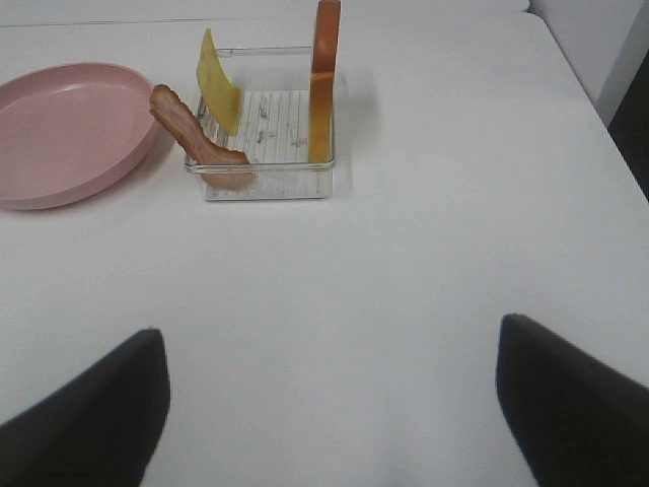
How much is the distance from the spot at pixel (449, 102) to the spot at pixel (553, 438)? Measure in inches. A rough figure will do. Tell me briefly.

About 20 inches.

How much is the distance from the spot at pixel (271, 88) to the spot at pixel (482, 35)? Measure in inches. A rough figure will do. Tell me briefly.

About 11 inches.

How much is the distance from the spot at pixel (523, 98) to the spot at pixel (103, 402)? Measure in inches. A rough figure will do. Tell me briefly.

About 22 inches.

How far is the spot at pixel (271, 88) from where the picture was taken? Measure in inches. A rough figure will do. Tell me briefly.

Depth: 23 inches.

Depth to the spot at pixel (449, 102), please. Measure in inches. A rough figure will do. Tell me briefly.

The spot at pixel (449, 102) sits about 22 inches away.

